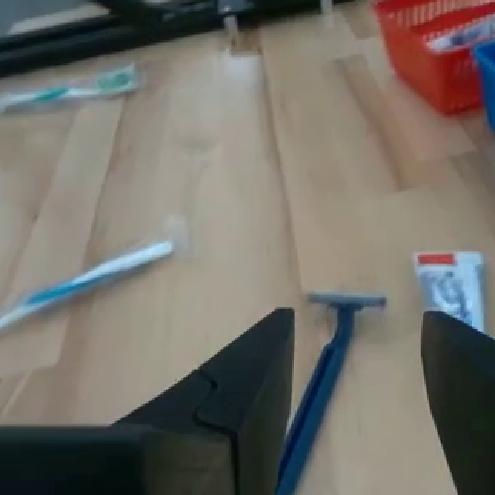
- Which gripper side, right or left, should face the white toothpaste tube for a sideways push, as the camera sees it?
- Right
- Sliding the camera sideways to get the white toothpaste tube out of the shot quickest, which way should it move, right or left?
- Left
